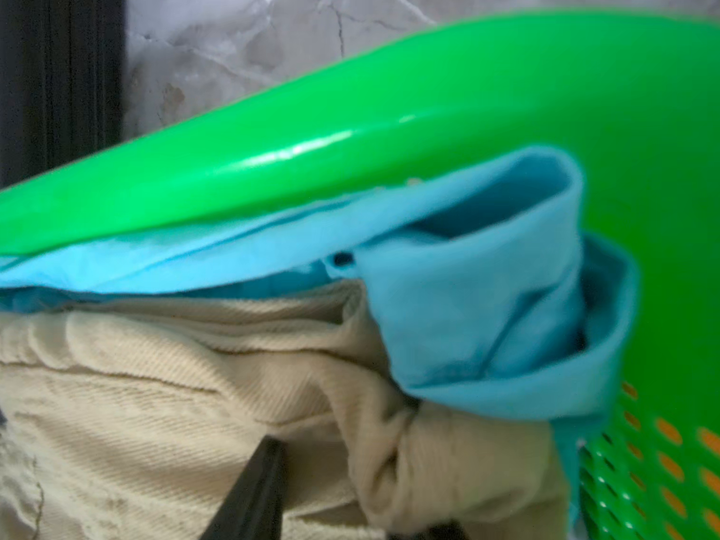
Camera-wise, the spot at pixel column 21, row 262 or the spot at pixel column 356, row 9, which is closer? Tell me briefly.
Answer: Going with the spot at pixel column 21, row 262.
What's the z-distance of the spot at pixel column 283, row 33 from the camera? Measure in centimeters. Roughly is fine. Tell me briefly.
Answer: Its depth is about 16 centimeters.
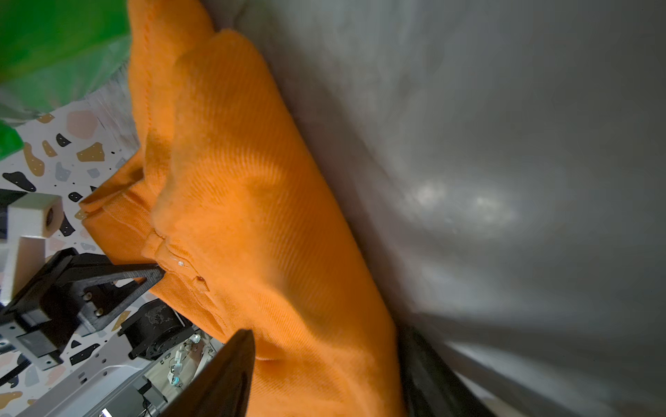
Camera-wise, the spot at pixel column 211, row 120 or the spot at pixel column 82, row 161, which is closer? Tell me briefly.
Answer: Going with the spot at pixel column 211, row 120.
What's the z-distance of the spot at pixel column 254, row 146 from the camera? Measure in centimeters. Roughly is fine. Tell me briefly.
Answer: Its depth is about 6 centimeters.
